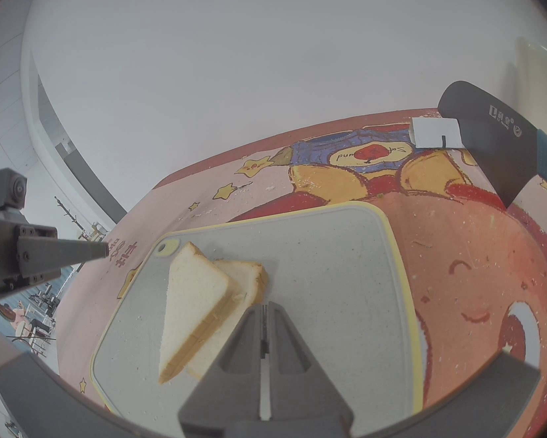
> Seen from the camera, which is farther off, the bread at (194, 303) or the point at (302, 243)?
The farther one is the point at (302, 243).
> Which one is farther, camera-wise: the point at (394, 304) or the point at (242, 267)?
It's the point at (242, 267).
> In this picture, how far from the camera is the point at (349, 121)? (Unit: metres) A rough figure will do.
Approximately 0.28 m.
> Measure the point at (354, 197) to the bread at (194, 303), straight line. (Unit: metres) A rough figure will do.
Around 0.14 m.
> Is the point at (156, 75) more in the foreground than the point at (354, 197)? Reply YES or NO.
NO
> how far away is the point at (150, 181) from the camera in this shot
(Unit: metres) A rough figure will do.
0.67 m from the camera.
